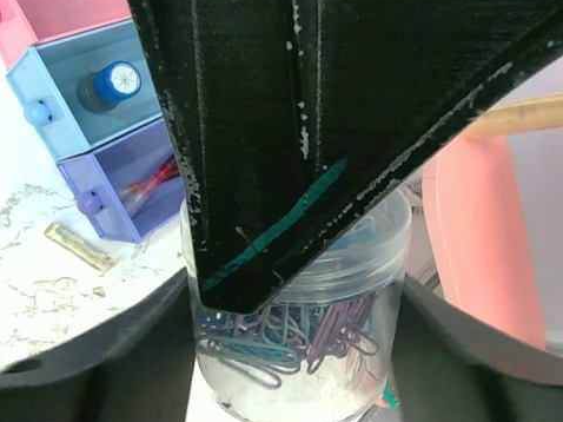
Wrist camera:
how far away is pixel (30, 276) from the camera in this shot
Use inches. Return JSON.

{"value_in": 14.5}

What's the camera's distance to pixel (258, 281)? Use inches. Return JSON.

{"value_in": 3.5}

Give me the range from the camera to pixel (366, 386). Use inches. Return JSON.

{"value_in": 4.9}

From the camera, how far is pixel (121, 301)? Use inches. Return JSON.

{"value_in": 16.3}

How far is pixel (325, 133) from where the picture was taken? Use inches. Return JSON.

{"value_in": 2.9}

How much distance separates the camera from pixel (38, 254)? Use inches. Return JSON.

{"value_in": 14.6}

